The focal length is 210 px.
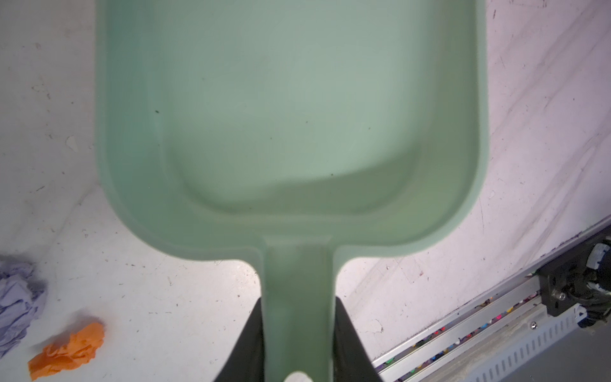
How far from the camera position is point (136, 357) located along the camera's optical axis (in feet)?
0.594

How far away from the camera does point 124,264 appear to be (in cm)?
17.1

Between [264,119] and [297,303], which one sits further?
[264,119]

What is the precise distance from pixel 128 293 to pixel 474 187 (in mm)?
237

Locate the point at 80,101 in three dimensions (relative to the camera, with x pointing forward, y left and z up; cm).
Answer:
(15.0, 15.3, 5.7)

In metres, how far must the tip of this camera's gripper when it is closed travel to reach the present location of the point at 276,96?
0.090

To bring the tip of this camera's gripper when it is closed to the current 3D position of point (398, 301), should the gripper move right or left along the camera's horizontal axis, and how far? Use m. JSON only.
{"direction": "right", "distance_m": 0.110}

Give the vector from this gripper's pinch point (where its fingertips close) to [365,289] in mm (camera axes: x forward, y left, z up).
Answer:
(131, -69, -48)

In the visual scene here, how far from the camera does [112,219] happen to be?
165 millimetres

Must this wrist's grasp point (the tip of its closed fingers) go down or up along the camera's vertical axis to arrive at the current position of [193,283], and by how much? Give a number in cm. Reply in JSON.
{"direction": "down", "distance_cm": 2.6}

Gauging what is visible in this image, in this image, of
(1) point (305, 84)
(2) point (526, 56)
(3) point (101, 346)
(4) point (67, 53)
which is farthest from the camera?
(2) point (526, 56)

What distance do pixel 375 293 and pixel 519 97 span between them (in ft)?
0.861

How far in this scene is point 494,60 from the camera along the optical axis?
229mm

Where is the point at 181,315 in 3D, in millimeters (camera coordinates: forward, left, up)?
(185, 102, -102)

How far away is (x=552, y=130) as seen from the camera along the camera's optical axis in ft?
0.853

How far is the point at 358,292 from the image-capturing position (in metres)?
0.223

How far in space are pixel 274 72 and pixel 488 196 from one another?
0.282 m

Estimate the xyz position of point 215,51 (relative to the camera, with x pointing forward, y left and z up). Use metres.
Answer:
(0.095, 0.038, 0.057)

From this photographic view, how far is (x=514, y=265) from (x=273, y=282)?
13.76 inches

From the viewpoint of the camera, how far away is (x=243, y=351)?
67 millimetres

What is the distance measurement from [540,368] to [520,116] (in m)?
0.338

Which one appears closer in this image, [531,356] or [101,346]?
[101,346]

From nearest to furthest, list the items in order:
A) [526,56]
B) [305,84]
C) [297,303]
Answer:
[297,303]
[305,84]
[526,56]

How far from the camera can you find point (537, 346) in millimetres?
302

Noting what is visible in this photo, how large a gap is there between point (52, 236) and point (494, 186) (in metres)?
0.419

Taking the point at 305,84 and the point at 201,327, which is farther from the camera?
the point at 201,327

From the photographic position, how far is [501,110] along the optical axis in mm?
239
